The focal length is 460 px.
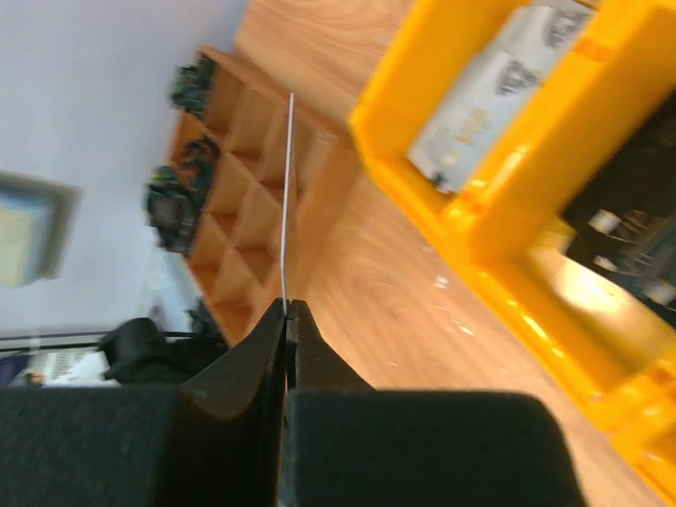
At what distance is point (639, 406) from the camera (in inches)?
7.61

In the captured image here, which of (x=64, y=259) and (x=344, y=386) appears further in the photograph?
(x=64, y=259)

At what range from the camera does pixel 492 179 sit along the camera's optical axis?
0.245 m

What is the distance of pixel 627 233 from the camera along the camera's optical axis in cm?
25.2

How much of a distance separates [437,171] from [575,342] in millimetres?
150

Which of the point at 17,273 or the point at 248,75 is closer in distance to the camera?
the point at 248,75

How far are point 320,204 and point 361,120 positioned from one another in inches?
4.58

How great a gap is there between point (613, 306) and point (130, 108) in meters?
0.643

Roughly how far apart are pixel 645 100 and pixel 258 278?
35.3 centimetres

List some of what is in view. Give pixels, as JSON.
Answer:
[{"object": "thin card", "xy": [288, 201]}]

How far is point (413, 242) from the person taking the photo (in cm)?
38.3

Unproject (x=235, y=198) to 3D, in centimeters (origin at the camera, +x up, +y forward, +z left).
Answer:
(7.0, 57.0, 13.1)

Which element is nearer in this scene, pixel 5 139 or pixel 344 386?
pixel 344 386

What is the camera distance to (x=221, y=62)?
55.7cm

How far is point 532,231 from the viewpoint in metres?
0.291

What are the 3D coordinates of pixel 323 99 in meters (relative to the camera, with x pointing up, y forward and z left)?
(0.162, 0.479, 0.016)

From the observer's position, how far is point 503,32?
0.310 meters

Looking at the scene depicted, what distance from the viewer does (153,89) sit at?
64.5 centimetres
